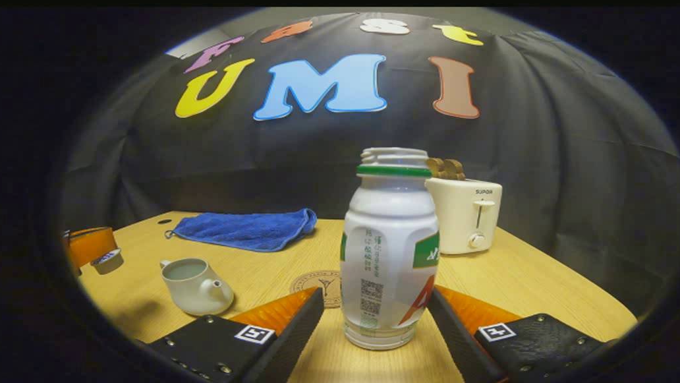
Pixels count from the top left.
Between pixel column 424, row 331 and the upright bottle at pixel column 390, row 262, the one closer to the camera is the upright bottle at pixel column 390, row 262.
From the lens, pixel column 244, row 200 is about 0.584 metres away.
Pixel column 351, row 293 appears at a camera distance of 0.115 metres.
